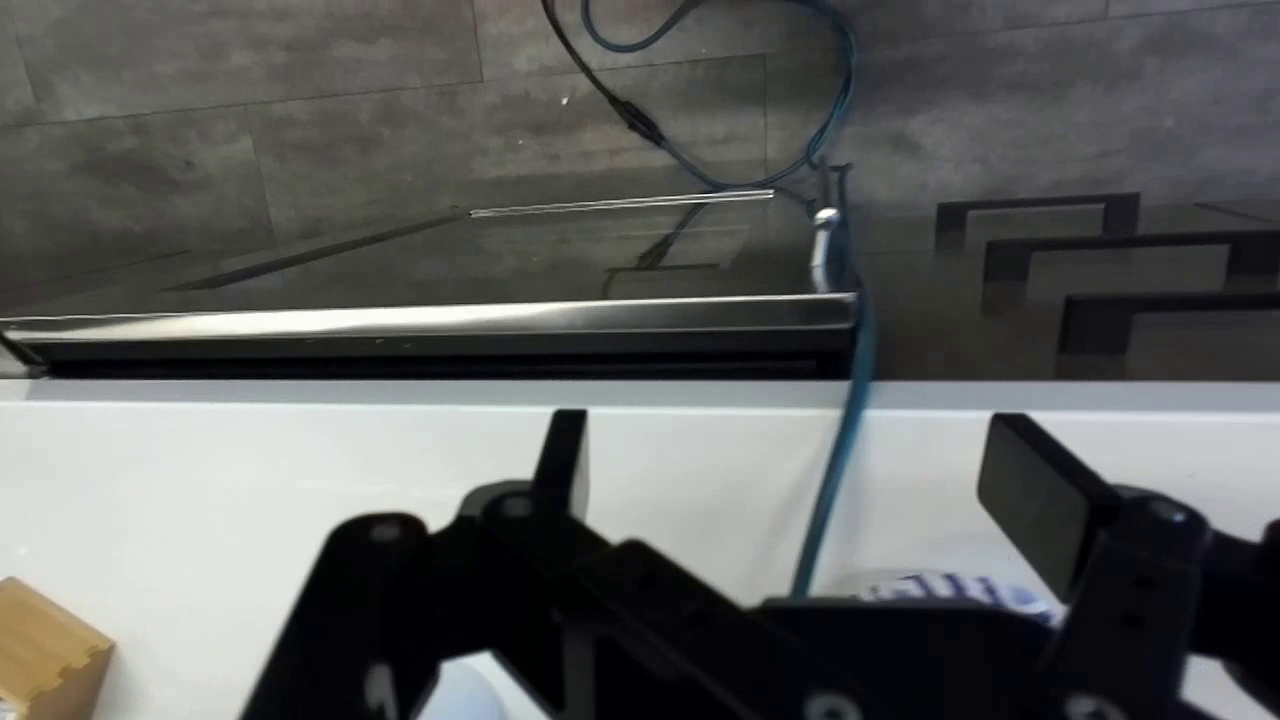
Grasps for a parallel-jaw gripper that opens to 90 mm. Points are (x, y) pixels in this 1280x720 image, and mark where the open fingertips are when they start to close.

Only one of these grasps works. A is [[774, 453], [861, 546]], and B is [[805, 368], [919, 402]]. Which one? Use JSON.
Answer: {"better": "A", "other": "misses"}

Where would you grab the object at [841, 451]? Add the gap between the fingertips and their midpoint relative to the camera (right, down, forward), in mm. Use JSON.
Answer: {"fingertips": [[793, 473], [855, 495]], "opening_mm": 30, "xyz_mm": [85, 58, 350]}

